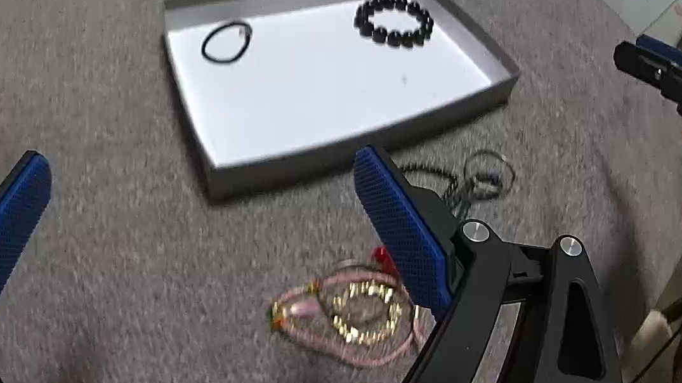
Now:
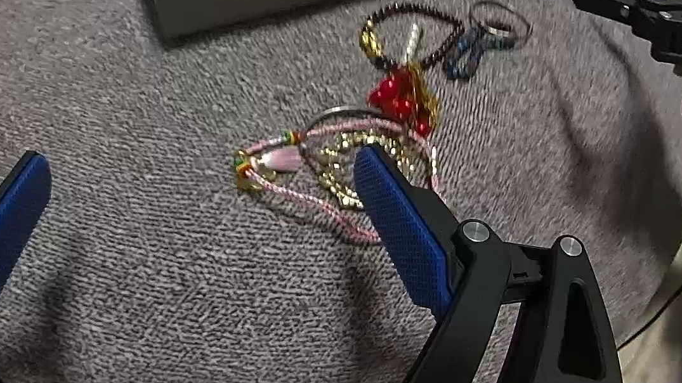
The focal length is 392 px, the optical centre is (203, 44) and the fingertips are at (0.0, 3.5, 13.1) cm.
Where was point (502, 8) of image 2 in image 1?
[494, 156]
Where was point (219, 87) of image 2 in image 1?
[257, 245]
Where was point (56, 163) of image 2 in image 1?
[124, 303]
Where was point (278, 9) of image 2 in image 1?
[307, 174]
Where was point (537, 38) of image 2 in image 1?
[520, 186]
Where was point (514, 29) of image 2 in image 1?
[501, 180]
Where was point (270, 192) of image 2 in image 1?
[295, 331]
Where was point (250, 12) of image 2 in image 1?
[284, 179]
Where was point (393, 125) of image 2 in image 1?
[389, 279]
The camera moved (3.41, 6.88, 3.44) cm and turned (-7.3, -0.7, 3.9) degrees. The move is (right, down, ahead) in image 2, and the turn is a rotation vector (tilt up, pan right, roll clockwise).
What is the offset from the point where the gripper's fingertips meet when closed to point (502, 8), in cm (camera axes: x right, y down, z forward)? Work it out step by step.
In image 1: (494, 156)
Lens distortion: too large to triangulate
Depth ≈ 21.0 cm
Right of the camera ≈ 20.5 cm
Down from the camera ≈ -2.5 cm
Offset = (right, down, depth) − fingertips = (20.5, -2.5, 21.0) − (0.0, 3.5, 13.1) = (20.5, -6.0, 7.9) cm
Between the fingers? no
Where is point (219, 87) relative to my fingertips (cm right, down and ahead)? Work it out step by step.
In image 1: (257, 245)
Lens distortion: too large to triangulate
Depth ≈ 18.8 cm
Right of the camera = (x − centre x) × depth ÷ focal length = (219 − 203) × 18.8 ÷ 392 = 0.8 cm
Down from the camera = (y − centre y) × depth ÷ focal length = (87 − 44) × 18.8 ÷ 392 = 2.1 cm
Offset = (right, down, depth) − fingertips = (0.8, 2.1, 18.8) − (0.0, 3.5, 13.1) = (0.8, -1.4, 5.7) cm
Between the fingers? no
